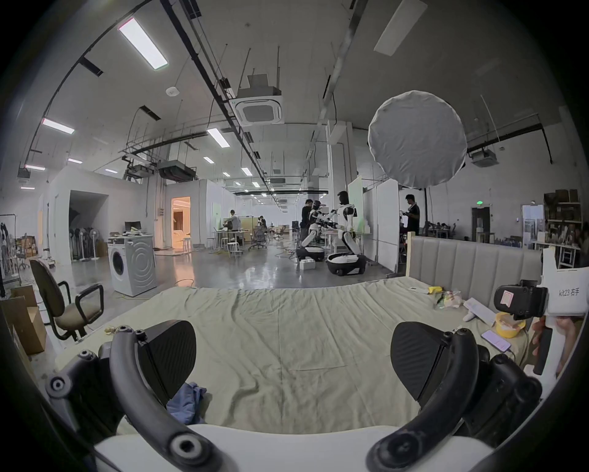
What's the range from the camera to the spot at pixel [222, 163]? Report lengths in metres. A rough figure will do. Reply in plain English. Around 7.4 meters.
How far away does the spot at pixel [271, 341] sit from the point where this was shot? Report lengths in metres. A rough figure will do. Reply in plain English. I'd estimate 0.6 meters.
Checking: how far is the spot at pixel [374, 92] from my camera right now? Report lengths in metres. A rough figure will do. Reply in plain English. The spot at pixel [374, 92] sits about 3.9 meters away.
Give me the range from the camera to the spot at pixel [286, 285]. Report lengths in metres. A rough figure will do. Reply in plain English. Estimated at 2.8 meters.
is the spot at pixel [210, 146] behind the spot at pixel [409, 155] depth-wise
Reply YES or NO. YES
In this image, is the spot at pixel [159, 253] over 2 meters away from the camera? Reply YES or NO. YES
